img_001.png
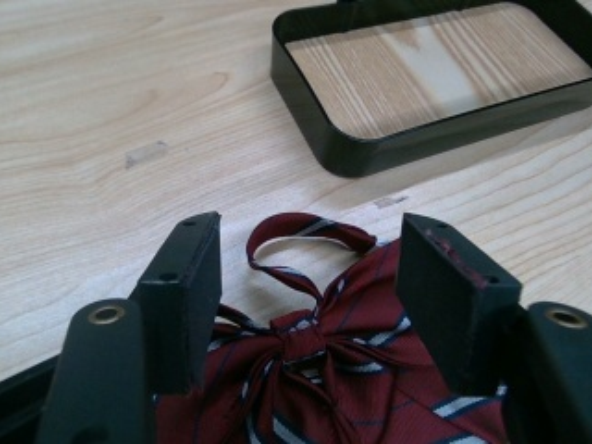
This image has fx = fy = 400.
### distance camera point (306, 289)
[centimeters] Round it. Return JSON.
{"result_cm": 15}

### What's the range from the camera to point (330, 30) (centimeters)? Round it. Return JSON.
{"result_cm": 24}

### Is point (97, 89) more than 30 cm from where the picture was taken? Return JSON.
{"result": false}

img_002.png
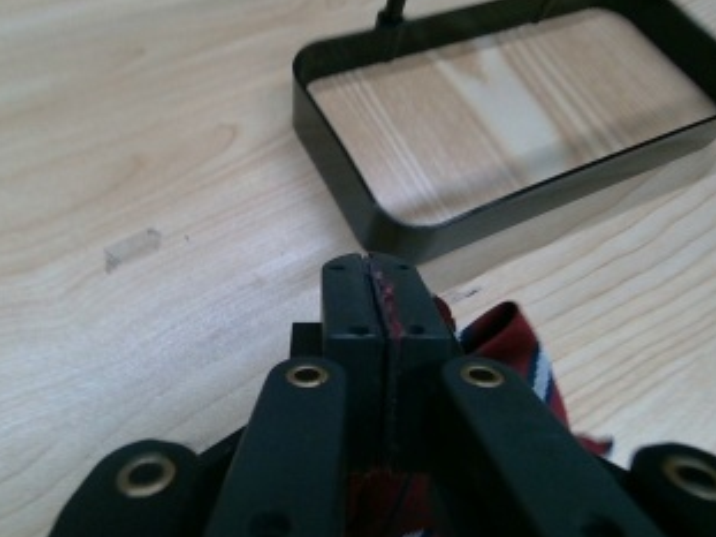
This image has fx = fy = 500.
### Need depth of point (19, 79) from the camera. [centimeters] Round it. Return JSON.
{"result_cm": 21}

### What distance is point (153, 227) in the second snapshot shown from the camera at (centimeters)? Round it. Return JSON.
{"result_cm": 19}

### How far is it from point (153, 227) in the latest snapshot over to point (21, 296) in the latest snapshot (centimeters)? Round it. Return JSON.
{"result_cm": 5}

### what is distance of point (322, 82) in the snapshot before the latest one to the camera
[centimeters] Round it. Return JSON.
{"result_cm": 23}

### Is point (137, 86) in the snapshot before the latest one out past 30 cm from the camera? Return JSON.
{"result": false}

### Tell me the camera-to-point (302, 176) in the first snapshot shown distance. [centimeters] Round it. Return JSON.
{"result_cm": 21}

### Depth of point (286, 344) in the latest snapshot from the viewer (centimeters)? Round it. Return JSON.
{"result_cm": 18}

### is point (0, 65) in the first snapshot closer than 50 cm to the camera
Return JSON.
{"result": true}

